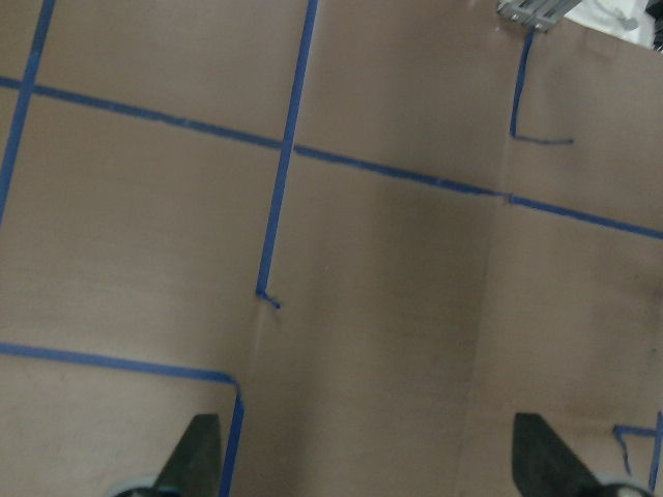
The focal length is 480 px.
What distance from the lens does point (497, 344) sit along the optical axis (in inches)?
20.60

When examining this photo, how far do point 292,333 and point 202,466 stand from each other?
0.351m

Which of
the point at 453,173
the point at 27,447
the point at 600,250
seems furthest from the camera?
the point at 600,250

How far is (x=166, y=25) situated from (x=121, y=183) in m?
0.161

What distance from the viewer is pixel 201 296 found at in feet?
1.504

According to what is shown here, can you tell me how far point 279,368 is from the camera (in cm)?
47.1

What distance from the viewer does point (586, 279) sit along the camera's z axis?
0.554 meters

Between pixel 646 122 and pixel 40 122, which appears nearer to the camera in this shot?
pixel 40 122

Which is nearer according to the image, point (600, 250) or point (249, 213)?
point (249, 213)

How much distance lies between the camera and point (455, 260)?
518 mm

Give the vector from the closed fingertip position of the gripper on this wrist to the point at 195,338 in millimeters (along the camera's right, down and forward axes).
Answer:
(-144, 25, 295)

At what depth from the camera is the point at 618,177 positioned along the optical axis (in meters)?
0.572

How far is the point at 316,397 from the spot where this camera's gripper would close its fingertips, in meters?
0.330

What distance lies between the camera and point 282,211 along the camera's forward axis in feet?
1.573

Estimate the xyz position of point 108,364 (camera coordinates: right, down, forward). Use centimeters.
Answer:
(-20.6, 10.4, 43.8)

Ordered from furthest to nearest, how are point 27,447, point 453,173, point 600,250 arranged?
point 600,250 > point 453,173 > point 27,447

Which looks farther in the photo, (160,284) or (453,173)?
(453,173)

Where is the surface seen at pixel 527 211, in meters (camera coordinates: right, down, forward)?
(0.218, -0.044, 0.541)

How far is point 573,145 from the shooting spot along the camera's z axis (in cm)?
56.0

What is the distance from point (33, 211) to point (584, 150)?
585 mm

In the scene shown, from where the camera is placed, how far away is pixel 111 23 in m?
0.455

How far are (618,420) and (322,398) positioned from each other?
0.351 metres

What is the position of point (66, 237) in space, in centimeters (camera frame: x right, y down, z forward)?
(-24.3, -1.2, 43.6)

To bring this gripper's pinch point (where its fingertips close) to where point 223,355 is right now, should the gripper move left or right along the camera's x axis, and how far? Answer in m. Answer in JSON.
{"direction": "left", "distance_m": 0.119}

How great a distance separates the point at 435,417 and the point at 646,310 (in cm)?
29.3

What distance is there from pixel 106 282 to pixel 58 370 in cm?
8.7

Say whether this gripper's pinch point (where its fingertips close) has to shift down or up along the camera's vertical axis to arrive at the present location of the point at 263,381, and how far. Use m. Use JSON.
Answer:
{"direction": "down", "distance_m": 0.070}
